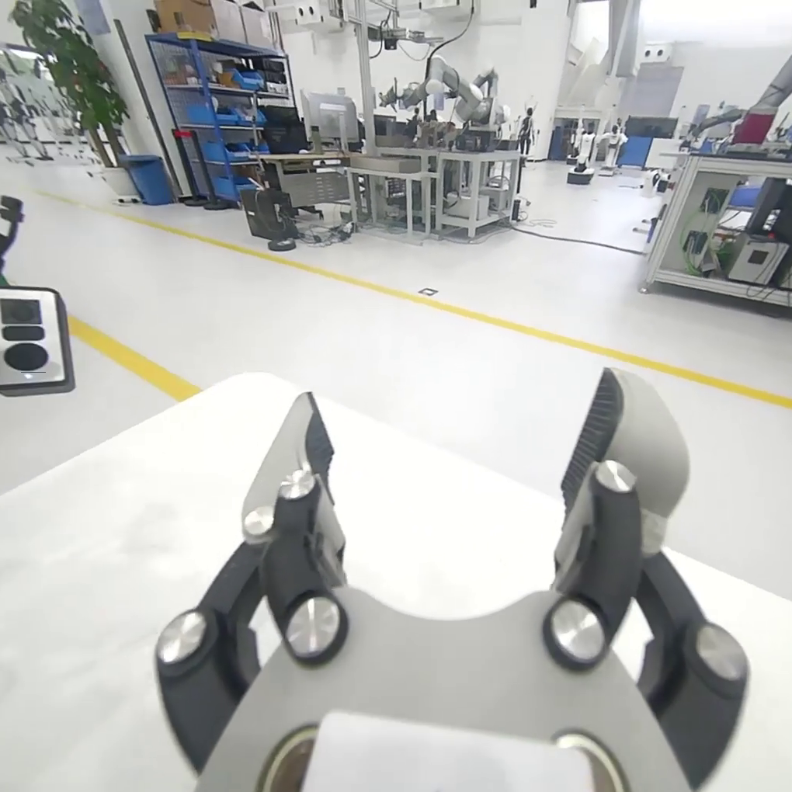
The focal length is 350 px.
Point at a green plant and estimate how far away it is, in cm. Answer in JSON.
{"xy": [47, 24], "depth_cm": 319.5}
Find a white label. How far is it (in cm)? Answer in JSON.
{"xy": [372, 767], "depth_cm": 4.1}
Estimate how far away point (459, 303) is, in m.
2.474
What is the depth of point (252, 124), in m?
3.828
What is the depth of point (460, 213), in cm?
380.4
